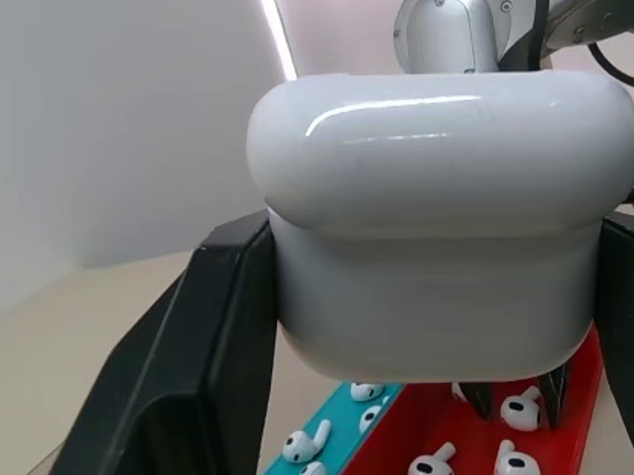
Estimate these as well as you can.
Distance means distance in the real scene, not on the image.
If I drew a straight line from the spot at pixel x=478, y=159 to the spot at pixel x=386, y=189, how long would it be?

12 mm

Looking at this photo, what's the depth of the spot at pixel x=301, y=168?

75 mm

Looking at this photo, what's the depth of the spot at pixel x=221, y=282?

76 mm

Compare the depth of the spot at pixel x=386, y=189 and the spot at pixel x=489, y=17. Which is farther?

the spot at pixel x=489, y=17

300 mm — is the spot at pixel x=522, y=9 closer than that to the camera? (yes/no)

yes

What's the camera's distance to the spot at pixel x=478, y=159?

72 mm

Along the viewing direction, how far away is the spot at pixel x=424, y=198?

74 mm

